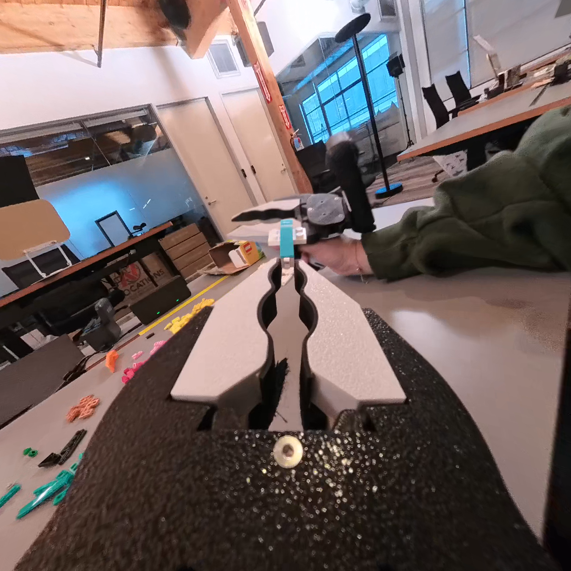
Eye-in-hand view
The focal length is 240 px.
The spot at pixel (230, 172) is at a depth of 438 cm.
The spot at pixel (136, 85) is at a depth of 332 cm.
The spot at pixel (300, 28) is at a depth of 382 cm.
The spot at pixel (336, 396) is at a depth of 7 cm.
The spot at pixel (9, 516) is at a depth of 23 cm.
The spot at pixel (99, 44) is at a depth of 270 cm.
